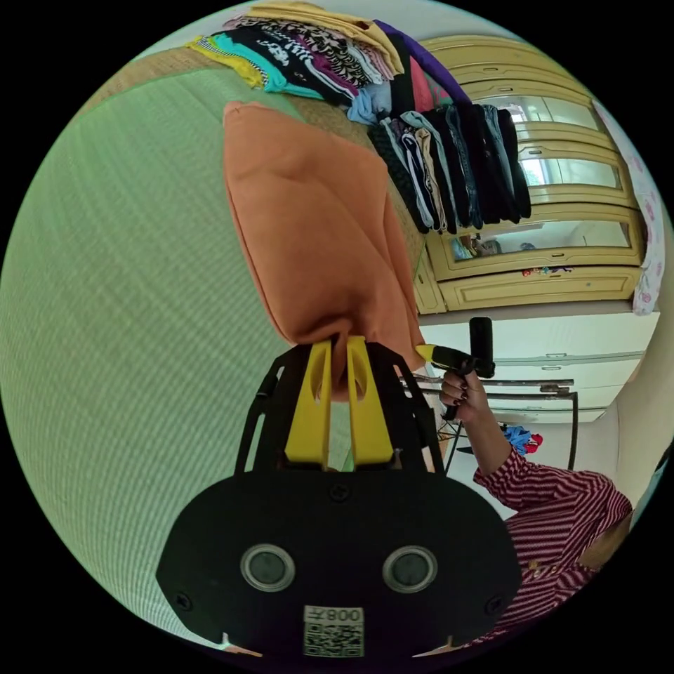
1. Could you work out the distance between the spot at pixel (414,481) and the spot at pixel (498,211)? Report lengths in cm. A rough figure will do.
74
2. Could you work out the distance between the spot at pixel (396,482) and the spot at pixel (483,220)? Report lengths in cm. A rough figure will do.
73
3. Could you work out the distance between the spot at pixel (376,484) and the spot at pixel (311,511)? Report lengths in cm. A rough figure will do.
2
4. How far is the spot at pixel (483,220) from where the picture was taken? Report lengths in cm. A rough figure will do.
45
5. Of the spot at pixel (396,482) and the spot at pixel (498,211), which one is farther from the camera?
spot at pixel (498,211)
